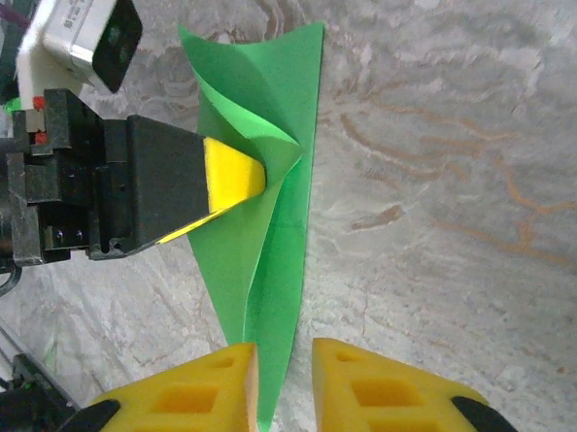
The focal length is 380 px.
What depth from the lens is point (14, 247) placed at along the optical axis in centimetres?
13.4

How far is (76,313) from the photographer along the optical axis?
0.363 meters

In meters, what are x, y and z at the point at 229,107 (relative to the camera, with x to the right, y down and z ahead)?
(-0.031, -0.057, 0.196)

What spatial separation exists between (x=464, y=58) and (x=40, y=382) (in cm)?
48.8

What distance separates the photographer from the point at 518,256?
0.407 ft

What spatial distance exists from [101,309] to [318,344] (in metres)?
0.298

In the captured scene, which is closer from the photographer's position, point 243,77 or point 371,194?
point 371,194

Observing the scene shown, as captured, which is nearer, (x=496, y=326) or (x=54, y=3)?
(x=496, y=326)

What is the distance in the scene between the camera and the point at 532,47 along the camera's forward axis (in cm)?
12.4

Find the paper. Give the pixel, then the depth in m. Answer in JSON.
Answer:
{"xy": [260, 253], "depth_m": 0.196}

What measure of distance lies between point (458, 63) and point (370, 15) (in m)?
0.048

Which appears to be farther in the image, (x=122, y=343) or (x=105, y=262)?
(x=105, y=262)

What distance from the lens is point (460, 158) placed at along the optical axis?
0.137m

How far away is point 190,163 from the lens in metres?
0.170

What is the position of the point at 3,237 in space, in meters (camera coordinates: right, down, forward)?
(-0.122, 0.009, 0.159)

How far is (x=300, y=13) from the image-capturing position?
19.1 centimetres

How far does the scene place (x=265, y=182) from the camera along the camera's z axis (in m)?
0.199

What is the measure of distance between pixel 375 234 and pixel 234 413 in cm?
11.0
